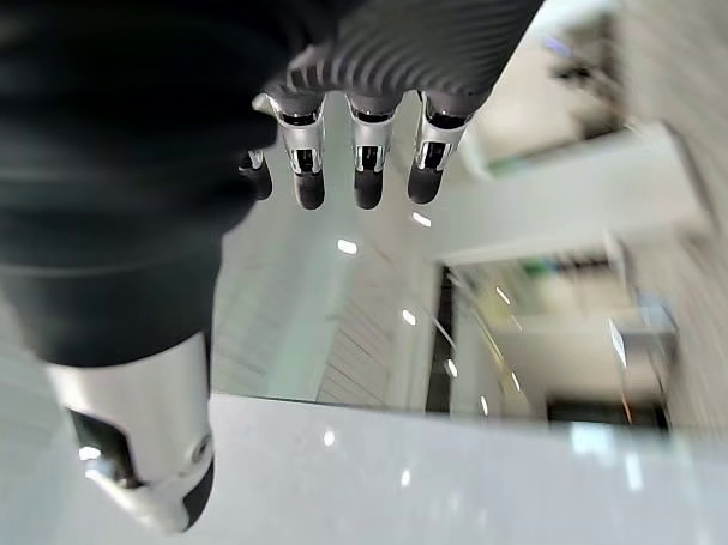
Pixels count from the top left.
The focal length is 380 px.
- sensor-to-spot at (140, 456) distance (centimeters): 7
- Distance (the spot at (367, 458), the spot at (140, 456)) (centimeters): 67
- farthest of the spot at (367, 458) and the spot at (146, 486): spot at (367, 458)
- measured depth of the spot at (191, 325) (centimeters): 7
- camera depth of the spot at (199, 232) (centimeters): 6
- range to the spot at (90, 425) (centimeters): 7
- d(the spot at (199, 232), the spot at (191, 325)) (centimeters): 2
